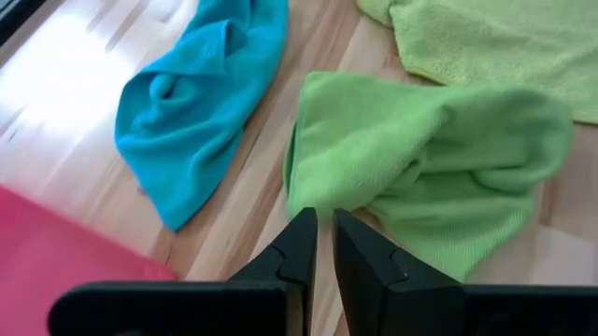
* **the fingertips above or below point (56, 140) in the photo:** Below
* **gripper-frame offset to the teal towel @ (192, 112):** Left 12.2 cm; up 0.6 cm; forward 21.2 cm
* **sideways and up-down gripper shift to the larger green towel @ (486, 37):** Right 19.5 cm; up 8.1 cm
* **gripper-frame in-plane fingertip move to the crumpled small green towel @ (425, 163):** Right 9.0 cm; down 2.3 cm
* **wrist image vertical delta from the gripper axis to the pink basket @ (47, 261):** Down 11.6 cm
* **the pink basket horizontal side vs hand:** Left
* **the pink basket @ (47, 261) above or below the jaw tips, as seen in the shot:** Below
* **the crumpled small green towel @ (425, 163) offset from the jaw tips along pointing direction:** 13.7 cm
